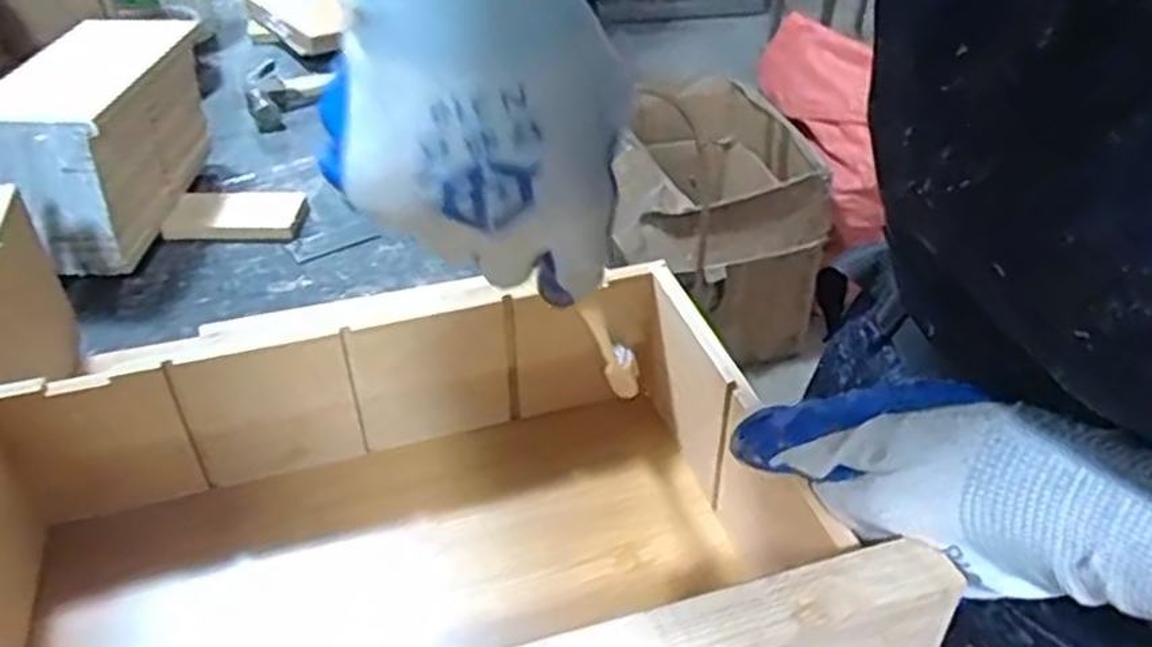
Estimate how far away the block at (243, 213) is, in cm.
65.7
